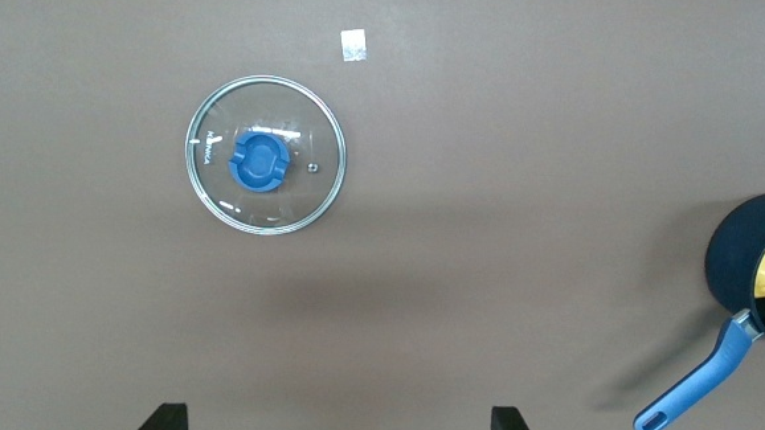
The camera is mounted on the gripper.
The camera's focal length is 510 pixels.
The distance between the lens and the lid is 53 cm.
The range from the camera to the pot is 56 cm.
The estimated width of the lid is 17 cm.
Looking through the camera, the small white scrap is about 53 cm away.
